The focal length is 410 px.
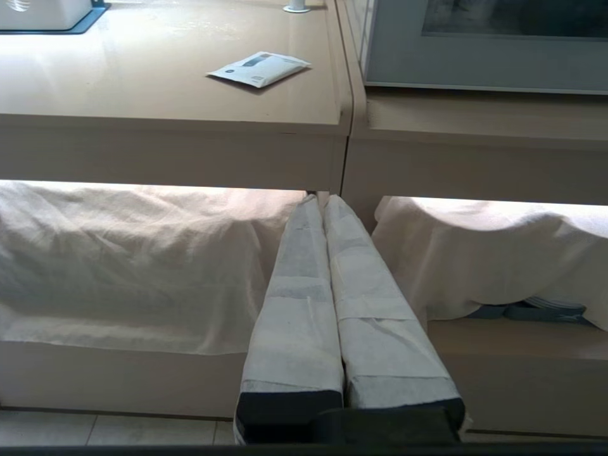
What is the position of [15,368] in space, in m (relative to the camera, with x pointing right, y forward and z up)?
(-0.670, 0.920, -0.328)

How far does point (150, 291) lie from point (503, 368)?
2.468ft

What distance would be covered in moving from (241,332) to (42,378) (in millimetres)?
533

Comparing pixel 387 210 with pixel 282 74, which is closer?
pixel 282 74

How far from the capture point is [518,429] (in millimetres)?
1078

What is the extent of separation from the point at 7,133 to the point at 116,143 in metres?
0.135

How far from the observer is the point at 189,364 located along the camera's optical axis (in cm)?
87.5

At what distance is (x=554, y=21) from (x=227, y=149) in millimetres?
419

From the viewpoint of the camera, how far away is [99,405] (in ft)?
3.417

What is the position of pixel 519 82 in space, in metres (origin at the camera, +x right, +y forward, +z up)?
(0.279, 0.550, 0.189)

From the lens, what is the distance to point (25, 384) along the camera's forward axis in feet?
3.179

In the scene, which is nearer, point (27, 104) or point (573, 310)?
point (27, 104)

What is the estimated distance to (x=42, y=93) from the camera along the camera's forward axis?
528 millimetres

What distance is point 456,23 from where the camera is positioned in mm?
504

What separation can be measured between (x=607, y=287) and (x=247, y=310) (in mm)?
686

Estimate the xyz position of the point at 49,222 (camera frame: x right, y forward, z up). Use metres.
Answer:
(-0.510, 0.805, 0.011)

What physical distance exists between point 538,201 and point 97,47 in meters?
0.710

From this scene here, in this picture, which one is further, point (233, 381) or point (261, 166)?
point (233, 381)

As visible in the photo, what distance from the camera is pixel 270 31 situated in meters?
0.746

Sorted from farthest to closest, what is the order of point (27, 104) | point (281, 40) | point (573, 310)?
1. point (573, 310)
2. point (281, 40)
3. point (27, 104)

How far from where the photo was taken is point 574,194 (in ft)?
1.864

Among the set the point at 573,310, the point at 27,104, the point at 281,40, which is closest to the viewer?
the point at 27,104

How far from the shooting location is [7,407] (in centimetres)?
106.6
